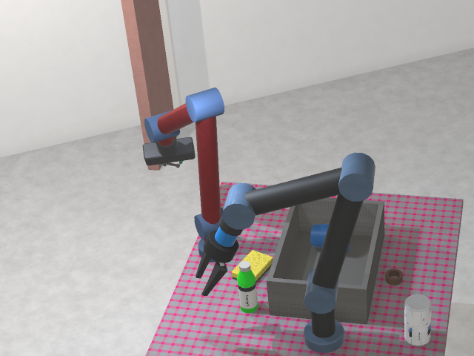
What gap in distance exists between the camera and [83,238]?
4.404m

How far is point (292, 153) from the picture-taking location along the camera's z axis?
4.787m

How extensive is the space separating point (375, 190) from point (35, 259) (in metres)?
1.449

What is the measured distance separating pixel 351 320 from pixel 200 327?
1.307 feet

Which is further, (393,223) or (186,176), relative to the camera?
(186,176)

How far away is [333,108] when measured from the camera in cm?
507.5

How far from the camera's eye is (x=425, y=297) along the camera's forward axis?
2650 mm

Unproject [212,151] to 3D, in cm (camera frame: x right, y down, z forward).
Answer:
(-6.5, -6.9, 279.5)

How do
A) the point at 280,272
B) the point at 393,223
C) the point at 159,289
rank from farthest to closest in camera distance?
1. the point at 159,289
2. the point at 393,223
3. the point at 280,272

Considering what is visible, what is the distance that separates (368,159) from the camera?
2421 mm

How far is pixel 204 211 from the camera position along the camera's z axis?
2.946 m

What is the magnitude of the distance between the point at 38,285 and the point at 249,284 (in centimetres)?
161.6

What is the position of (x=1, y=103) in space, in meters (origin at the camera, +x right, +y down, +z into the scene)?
(-1.071, -0.338, 4.826)

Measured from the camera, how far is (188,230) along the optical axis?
4388 mm

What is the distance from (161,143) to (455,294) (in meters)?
1.477

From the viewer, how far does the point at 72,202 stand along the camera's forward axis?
462.0 centimetres

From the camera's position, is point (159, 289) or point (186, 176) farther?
point (186, 176)
